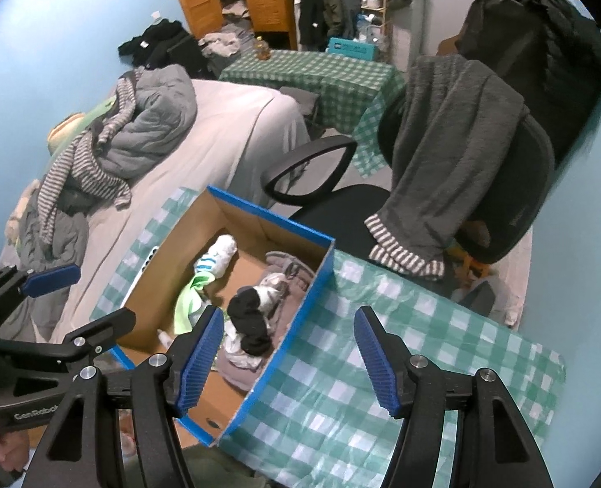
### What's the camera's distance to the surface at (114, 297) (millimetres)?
426 millimetres

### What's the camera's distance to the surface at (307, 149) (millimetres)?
640 millimetres

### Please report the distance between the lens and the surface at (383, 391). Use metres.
0.079 metres

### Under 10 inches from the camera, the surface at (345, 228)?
No

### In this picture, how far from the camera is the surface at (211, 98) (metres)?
1.150 metres

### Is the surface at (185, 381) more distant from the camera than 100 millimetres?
No

